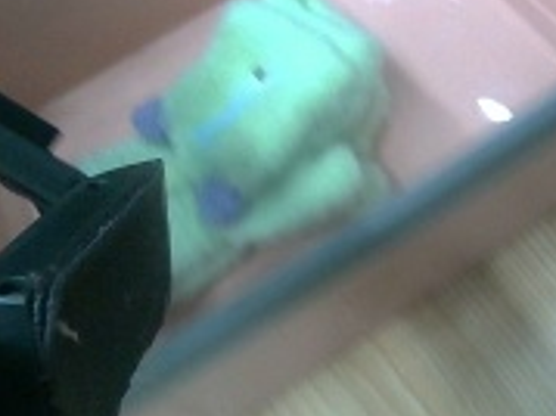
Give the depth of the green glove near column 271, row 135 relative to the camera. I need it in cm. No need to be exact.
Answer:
About 21 cm
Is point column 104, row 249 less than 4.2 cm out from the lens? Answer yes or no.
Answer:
No
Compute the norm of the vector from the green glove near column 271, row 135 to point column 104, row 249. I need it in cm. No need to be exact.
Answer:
About 14 cm
